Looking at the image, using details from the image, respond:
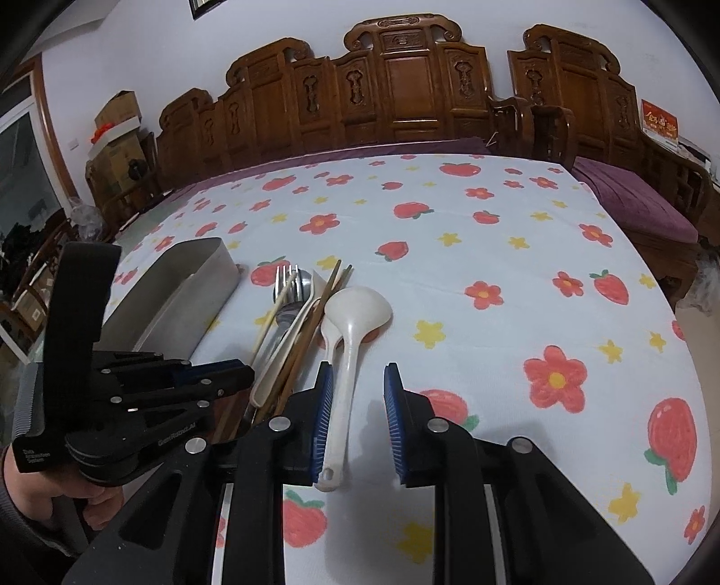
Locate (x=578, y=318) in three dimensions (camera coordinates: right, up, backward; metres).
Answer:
(0.193, -0.013, -0.186)

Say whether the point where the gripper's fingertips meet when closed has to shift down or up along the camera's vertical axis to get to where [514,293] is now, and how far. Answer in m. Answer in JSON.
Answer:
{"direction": "up", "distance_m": 0.046}

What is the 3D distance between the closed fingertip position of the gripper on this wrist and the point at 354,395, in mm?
63

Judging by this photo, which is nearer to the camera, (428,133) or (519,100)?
(519,100)

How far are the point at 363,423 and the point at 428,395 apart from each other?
0.155ft

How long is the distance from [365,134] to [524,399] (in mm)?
1245

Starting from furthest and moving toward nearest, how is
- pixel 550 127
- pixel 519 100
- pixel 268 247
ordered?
pixel 550 127 > pixel 519 100 > pixel 268 247

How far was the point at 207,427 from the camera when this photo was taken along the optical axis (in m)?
0.12

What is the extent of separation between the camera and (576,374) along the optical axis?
0.508 feet

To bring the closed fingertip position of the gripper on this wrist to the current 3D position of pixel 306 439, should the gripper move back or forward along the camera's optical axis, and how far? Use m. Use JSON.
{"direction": "back", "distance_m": 0.057}

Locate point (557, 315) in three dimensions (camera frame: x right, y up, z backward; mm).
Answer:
(172, -10, -195)

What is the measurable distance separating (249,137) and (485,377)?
157.6cm

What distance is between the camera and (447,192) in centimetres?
38.0

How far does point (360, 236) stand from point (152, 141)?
222.5cm

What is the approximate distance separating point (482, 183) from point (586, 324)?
30.4 cm

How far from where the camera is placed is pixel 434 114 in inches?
37.20

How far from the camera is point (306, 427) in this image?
7.7 centimetres

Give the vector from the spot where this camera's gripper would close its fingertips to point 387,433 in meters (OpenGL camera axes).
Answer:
(0.017, -0.046, -0.033)

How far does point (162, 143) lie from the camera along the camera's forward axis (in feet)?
4.48

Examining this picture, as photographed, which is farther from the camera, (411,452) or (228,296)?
(228,296)

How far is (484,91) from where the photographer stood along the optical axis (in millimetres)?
817

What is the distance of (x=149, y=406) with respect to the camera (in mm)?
108

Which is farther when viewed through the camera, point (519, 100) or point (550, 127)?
point (550, 127)

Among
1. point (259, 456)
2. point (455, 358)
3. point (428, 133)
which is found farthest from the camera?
point (428, 133)

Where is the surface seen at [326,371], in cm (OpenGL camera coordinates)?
(-1.3, -2.8, -11.3)

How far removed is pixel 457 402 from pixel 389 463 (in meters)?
0.06

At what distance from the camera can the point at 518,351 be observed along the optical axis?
182 mm
